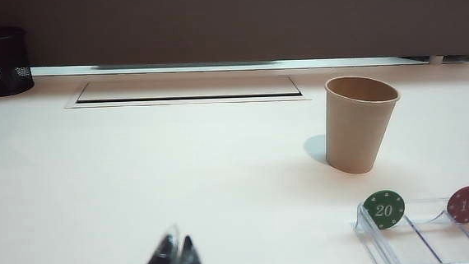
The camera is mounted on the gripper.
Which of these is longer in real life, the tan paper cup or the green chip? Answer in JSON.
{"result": "tan paper cup"}

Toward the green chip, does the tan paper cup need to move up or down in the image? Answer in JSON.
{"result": "down"}

